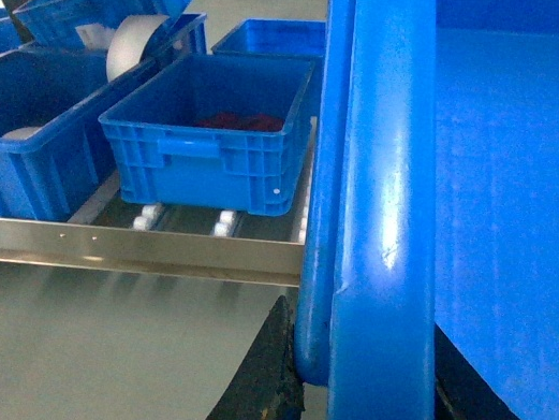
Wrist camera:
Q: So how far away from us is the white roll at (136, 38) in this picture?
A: 104.9 cm.
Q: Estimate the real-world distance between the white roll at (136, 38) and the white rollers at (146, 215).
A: 49.3 cm.
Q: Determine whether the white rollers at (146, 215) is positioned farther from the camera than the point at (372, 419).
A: Yes.
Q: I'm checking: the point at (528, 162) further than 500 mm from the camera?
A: No.
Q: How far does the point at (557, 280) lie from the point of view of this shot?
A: 21.6 cm.
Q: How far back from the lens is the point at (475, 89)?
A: 26.4 cm.
